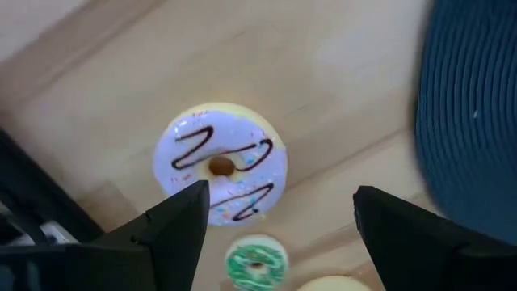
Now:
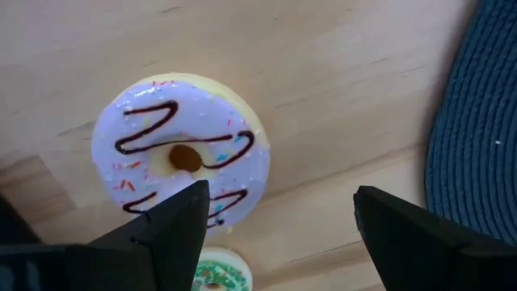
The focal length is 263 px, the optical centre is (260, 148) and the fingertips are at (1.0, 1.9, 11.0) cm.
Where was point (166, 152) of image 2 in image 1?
[207, 163]
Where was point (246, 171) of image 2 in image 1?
[270, 169]
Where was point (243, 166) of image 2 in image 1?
[267, 166]
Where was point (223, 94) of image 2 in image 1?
[244, 114]
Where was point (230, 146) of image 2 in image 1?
[255, 152]
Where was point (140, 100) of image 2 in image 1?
[185, 129]
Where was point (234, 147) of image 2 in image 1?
[258, 152]
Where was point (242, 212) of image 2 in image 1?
[272, 202]
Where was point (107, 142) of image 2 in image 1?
[166, 163]
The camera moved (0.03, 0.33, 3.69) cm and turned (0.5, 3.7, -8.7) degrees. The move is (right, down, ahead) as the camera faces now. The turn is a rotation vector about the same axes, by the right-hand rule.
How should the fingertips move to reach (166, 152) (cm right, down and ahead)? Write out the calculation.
Match in image 1: (207, 163)
Lens distortion: small
Without the rotation = (207, 163) rotated by (-0.5, -3.7, 8.7) degrees = (187, 156)
Parallax in x = 187 - 166 = 21 px
Pixels from centre = 187 - 260 = -73 px
Depth = (focal length · move right - pixels from centre · move ahead) / parallax = (263 · 0.03 - (-73) · 3.69) / 21 = (7.89 - (-269.37)) / 21 = 277.26 / 21 = 13.2 cm
Right of the camera = (x - centre x) · depth / focal length = (166 - 260) · 13.2 / 263 = -4.7 cm
Down from the camera = (y - centre y) · depth / focal length = (152 - 148) · 13.2 / 263 = 0.2 cm
Offset = (right, down, depth) - fingertips = (-4.7, 0.2, 13.2) - (1.0, 1.9, 11.0) = (-5.7, -1.7, 2.2) cm
Between the fingers? no
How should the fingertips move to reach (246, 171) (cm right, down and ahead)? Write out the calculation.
Match in image 1: (270, 169)
Lens distortion: small
Without the rotation = (270, 169) rotated by (-0.5, -3.7, 8.7) degrees = (250, 171)
Parallax in x = 250 - 246 = 4 px, too small to triangulate
Depth ≈ 12.0 cm
Right of the camera = (x - centre x) · depth / focal length = (246 - 260) · 12.0 / 263 = -0.6 cm
Down from the camera = (y - centre y) · depth / focal length = (171 - 148) · 12.0 / 263 = 1.0 cm
Offset = (right, down, depth) - fingertips = (-0.6, 1.0, 12.0) - (1.0, 1.9, 11.0) = (-1.6, -0.9, 1.0) cm
Between the fingers? maybe
